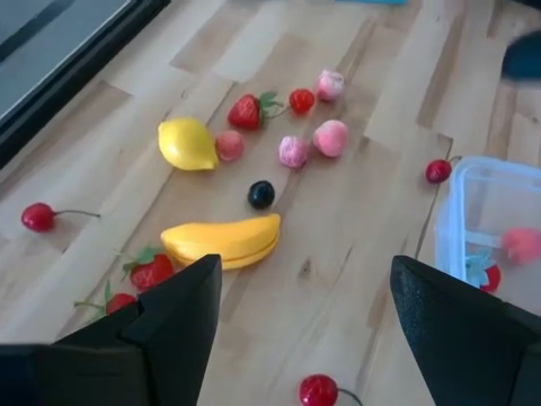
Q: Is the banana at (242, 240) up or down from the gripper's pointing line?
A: down
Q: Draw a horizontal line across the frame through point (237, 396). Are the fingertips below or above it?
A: above
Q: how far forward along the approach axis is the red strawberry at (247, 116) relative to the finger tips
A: 25.1 centimetres
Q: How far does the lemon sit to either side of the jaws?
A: 8.6 centimetres left
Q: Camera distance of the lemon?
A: 30.6 centimetres
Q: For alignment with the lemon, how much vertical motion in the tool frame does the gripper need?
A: 0.6 centimetres up
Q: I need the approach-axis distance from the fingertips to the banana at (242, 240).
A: 15.6 centimetres
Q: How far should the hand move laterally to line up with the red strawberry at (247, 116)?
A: 3.7 centimetres left
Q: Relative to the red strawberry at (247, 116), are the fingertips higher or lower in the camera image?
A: lower
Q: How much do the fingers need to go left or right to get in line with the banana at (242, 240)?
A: 3.5 centimetres left
